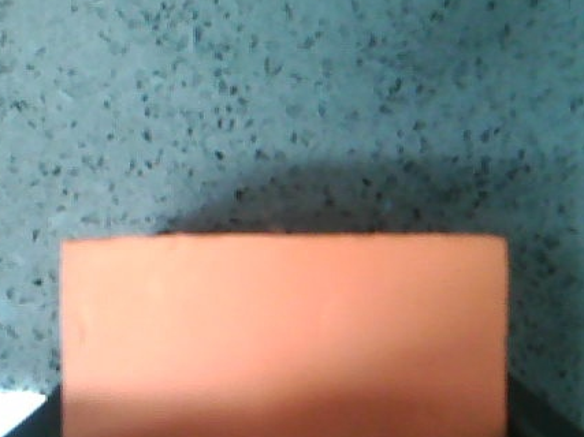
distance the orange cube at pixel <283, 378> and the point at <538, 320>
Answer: Approximately 8.5 cm.
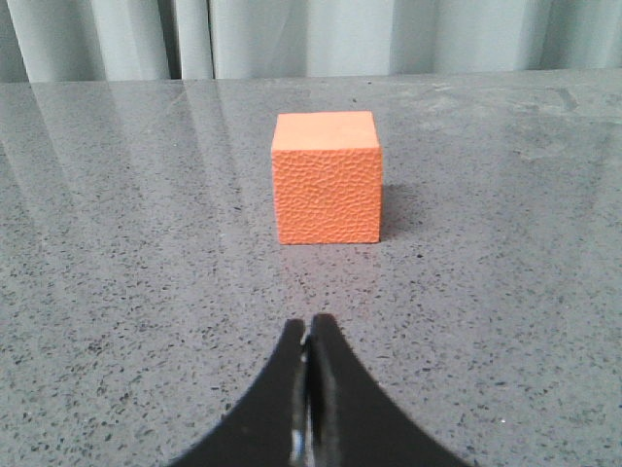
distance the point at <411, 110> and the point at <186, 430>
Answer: Approximately 39.9 cm.
